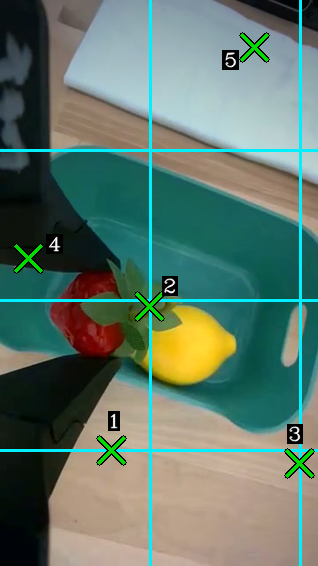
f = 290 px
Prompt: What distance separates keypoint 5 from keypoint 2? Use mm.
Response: 259

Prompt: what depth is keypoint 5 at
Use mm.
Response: 234

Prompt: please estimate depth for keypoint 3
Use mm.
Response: 178

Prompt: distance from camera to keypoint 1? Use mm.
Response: 167

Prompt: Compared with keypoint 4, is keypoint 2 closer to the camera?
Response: Nope.

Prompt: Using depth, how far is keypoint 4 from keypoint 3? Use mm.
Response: 202

